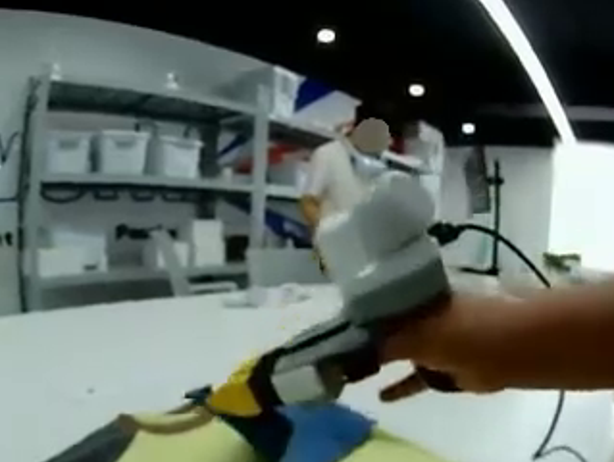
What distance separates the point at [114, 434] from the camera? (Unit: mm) I'd estimate 363 mm.
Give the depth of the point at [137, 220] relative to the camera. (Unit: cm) Close to 279.8 cm.
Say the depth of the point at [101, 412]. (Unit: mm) Roughly 417 mm from the viewpoint.
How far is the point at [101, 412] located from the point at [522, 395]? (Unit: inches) approx 24.8 in
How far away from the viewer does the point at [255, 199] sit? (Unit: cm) It's roughly 278.4 cm from the lens.
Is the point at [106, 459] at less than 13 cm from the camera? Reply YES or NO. NO
